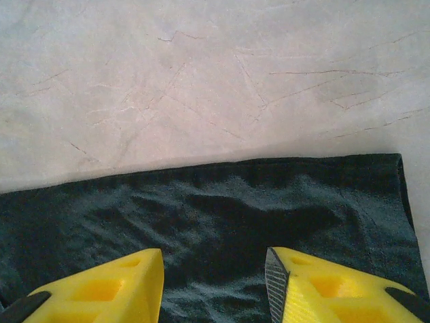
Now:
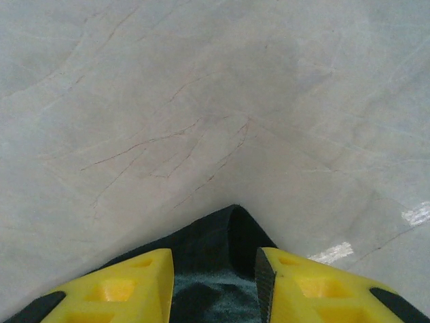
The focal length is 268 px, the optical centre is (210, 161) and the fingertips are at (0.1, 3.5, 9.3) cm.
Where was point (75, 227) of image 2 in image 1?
[233, 120]
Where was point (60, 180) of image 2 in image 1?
[245, 76]
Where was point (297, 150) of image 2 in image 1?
out of view
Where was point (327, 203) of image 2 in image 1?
out of view
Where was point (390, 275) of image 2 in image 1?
out of view
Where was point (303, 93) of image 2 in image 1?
out of view
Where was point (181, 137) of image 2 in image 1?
[381, 78]
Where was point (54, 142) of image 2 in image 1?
[259, 40]
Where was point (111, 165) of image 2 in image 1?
[299, 79]
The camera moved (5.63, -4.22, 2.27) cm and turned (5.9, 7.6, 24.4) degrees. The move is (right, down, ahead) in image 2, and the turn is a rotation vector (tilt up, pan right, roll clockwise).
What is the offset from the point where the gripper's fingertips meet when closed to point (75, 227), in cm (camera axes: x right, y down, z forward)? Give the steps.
In image 1: (233, 120)
Lens distortion: small
Corrected for the turn = (233, 120) rotated by (-5.9, -7.6, -24.4) degrees = (185, 149)
Disparity in x = 185 - 75 = 110 px
Pixels from centre = 185 - 210 = -25 px
Depth = (focal length * move right - pixels from centre * move ahead) / disparity = (268 * 5.63 - (-25) * 2.27) / 110 = (1508.84 - (-56.75)) / 110 = 1565.59 / 110 = 14.2 cm
Right of the camera = (x - centre x) * depth / focal length = (75 - 210) * 14.2 / 268 = -7.2 cm
Down from the camera = (y - centre y) * depth / focal length = (227 - 161) * 14.2 / 268 = 3.5 cm
Offset = (right, down, depth) - fingertips = (-7.2, 3.5, 14.2) - (0.1, 3.5, 9.3) = (-7.3, 0.0, 4.9) cm
Between the fingers? no
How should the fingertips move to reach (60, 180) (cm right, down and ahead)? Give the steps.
In image 1: (245, 76)
Lens distortion: small
Corrected for the turn = (245, 76) rotated by (-5.9, -7.6, -24.4) degrees = (178, 106)
Disparity in x = 178 - 60 = 118 px
Pixels from centre = 178 - 210 = -32 px
Depth = (focal length * move right - pixels from centre * move ahead) / disparity = (268 * 5.63 - (-32) * 2.27) / 118 = (1508.84 - (-72.64)) / 118 = 1581.48 / 118 = 13.4 cm
Right of the camera = (x - centre x) * depth / focal length = (60 - 210) * 13.4 / 268 = -7.5 cm
Down from the camera = (y - centre y) * depth / focal length = (180 - 161) * 13.4 / 268 = 0.9 cm
Offset = (right, down, depth) - fingertips = (-7.5, 0.9, 13.4) - (0.1, 3.5, 9.3) = (-7.6, -2.6, 4.1) cm
Between the fingers? no
